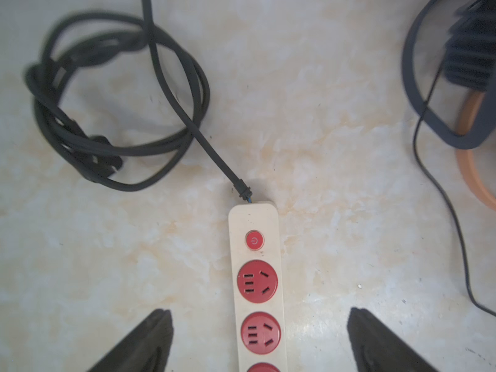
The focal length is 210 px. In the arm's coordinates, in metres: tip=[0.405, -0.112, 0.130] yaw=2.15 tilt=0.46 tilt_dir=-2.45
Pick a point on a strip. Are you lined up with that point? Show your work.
Strip: pixel (256, 290)
Spot straight below the gripper: (258, 255)
Offset right in the picture: about -0.002 m
Offset up in the picture: about -0.029 m
Picture right, in the arm's axes = (cos(yaw), sin(yaw)) = (cos(2.15), sin(2.15)) = (-0.547, 0.837)
Picture up, in the arm's axes = (-sin(yaw), cos(yaw)) = (-0.837, -0.547)
Move = offset right * picture right + offset up * picture up = -0.002 * (-0.547, 0.837) + (-0.029) * (-0.837, -0.547) = (0.025, 0.014) m
New position = tip + move = (0.405, -0.112) + (0.025, 0.014) = (0.430, -0.098) m
Distance to move = sqrt(0.025^2 + 0.014^2) = 0.029 m
Lined up (within 0.02 m)? 0.029 >= 0.02, so no
